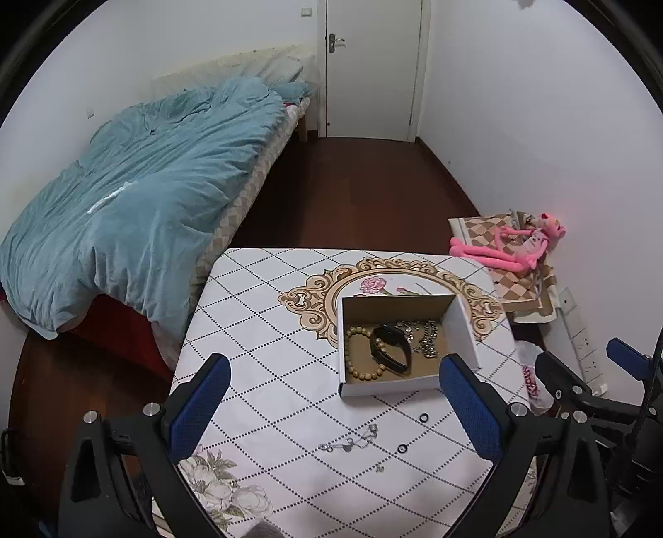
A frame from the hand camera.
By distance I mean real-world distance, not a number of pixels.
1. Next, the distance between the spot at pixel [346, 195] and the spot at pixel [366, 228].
around 0.33 meters
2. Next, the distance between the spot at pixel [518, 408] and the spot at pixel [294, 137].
around 2.51 meters
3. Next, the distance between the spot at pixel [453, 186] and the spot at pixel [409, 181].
around 0.31 meters
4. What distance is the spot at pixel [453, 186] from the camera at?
around 1.53 meters
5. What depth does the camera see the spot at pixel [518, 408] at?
around 0.06 meters
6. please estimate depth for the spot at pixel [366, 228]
around 1.26 meters
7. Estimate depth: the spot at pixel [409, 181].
around 1.61 meters
